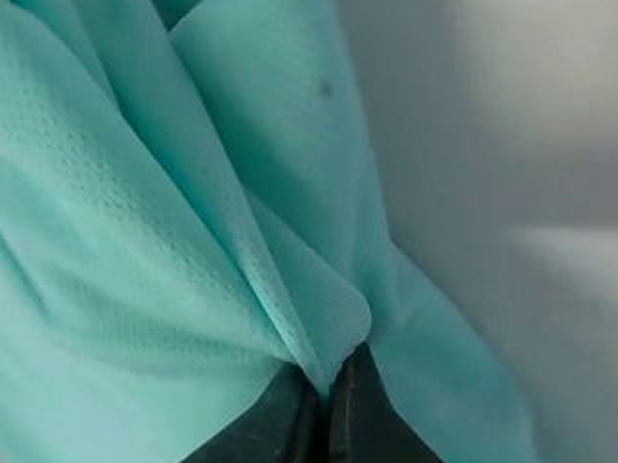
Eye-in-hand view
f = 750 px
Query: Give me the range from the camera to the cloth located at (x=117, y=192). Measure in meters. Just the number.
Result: 0.138
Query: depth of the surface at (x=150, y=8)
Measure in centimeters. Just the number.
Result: 14.0
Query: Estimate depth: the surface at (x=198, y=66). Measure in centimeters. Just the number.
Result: 13.5
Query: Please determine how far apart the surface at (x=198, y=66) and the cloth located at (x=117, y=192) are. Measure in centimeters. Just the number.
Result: 2.7
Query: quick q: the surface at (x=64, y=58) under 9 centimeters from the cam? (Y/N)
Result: N
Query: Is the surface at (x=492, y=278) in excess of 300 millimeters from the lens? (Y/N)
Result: N
